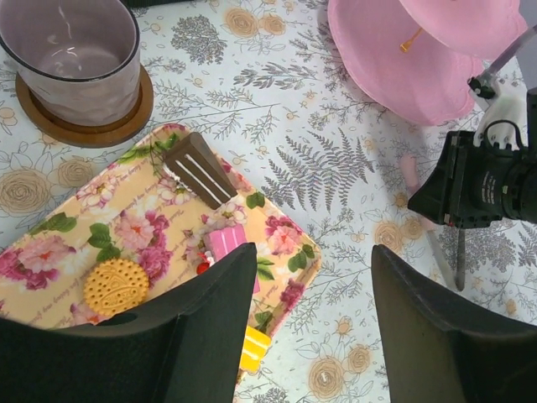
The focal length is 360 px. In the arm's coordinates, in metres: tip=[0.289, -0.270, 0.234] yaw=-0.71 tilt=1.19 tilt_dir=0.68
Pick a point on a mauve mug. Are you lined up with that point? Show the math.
Mauve mug: at (70, 41)
Going straight down, the gripper lands at: (220, 284)
Gap right in the image ≈ -0.152 m
Gap up in the image ≈ 0.199 m
Image right, in the arm's axes = (cos(yaw), sin(yaw)) = (cos(-0.71), sin(-0.71)) = (0.758, -0.652)
Image up, in the arm's axes = (-sin(yaw), cos(yaw)) = (0.652, 0.758)
Move = gap right · image right + gap up · image up = -0.152 · (0.758, -0.652) + 0.199 · (0.652, 0.758) = (0.015, 0.250) m
New position = tip + move = (0.289, -0.270) + (0.015, 0.250) = (0.304, -0.020) m
Length of the move = √(0.015² + 0.250²) = 0.250 m
Lined up (within 0.02 m)? 0.250 ≥ 0.02, so no
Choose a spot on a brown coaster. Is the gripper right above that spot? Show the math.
Brown coaster: at (81, 136)
Going straight down, the gripper lands at: (220, 284)
Gap right in the image ≈ -0.134 m
Gap up in the image ≈ 0.124 m
Image right, in the arm's axes = (cos(yaw), sin(yaw)) = (cos(-0.71), sin(-0.71)) = (0.758, -0.652)
Image up, in the arm's axes = (-sin(yaw), cos(yaw)) = (0.652, 0.758)
Move = gap right · image right + gap up · image up = -0.134 · (0.758, -0.652) + 0.124 · (0.652, 0.758) = (-0.021, 0.181) m
New position = tip + move = (0.289, -0.270) + (-0.021, 0.181) = (0.268, -0.089) m
Length of the move = √((-0.021)² + 0.181²) = 0.182 m
Lined up (within 0.02 m)? 0.182 ≥ 0.02, so no
